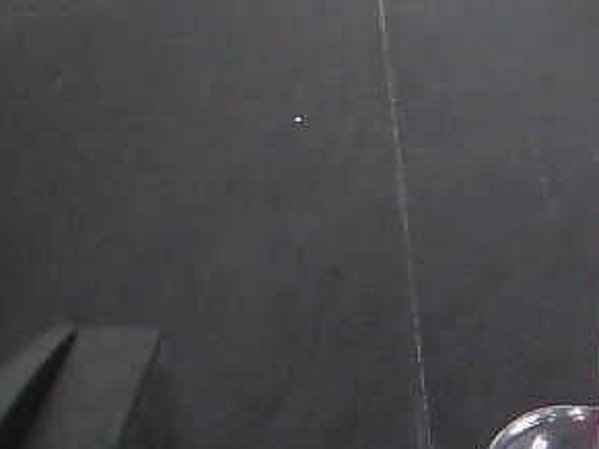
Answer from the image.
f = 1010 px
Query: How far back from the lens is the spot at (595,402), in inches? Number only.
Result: 15.8
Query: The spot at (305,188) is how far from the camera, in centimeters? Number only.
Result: 49.3
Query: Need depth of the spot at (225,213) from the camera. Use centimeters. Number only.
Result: 48.9
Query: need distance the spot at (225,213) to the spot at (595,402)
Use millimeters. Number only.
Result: 191
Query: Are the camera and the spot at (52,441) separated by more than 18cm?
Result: No
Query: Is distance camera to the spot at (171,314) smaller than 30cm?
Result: No
